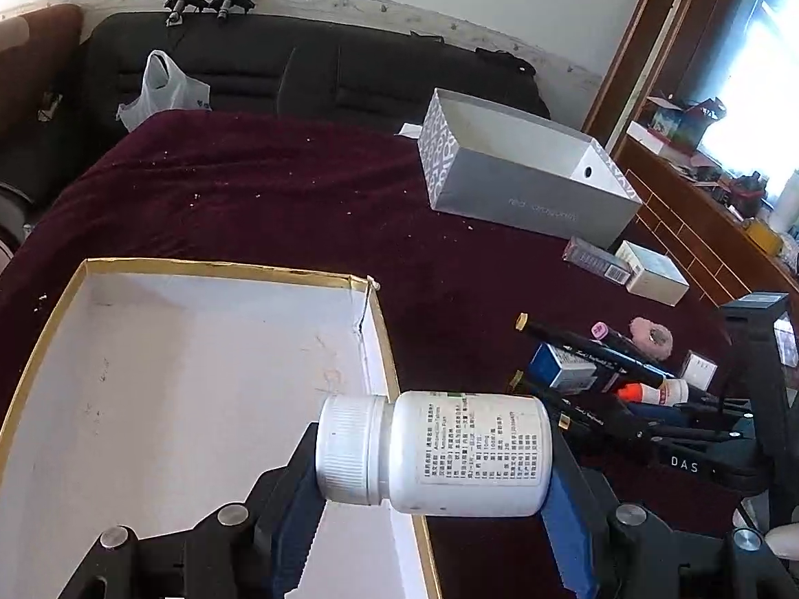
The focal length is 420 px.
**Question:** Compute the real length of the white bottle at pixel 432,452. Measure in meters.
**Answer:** 0.054

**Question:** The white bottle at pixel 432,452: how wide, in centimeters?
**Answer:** 2.9

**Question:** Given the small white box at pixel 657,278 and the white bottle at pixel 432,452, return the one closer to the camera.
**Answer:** white bottle

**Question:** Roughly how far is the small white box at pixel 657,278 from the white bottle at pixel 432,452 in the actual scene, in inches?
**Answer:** 20.9

